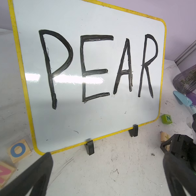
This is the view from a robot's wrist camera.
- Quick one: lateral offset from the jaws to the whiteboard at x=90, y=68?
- Left by 3.9 centimetres.
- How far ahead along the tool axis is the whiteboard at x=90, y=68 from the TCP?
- 17.2 centimetres.
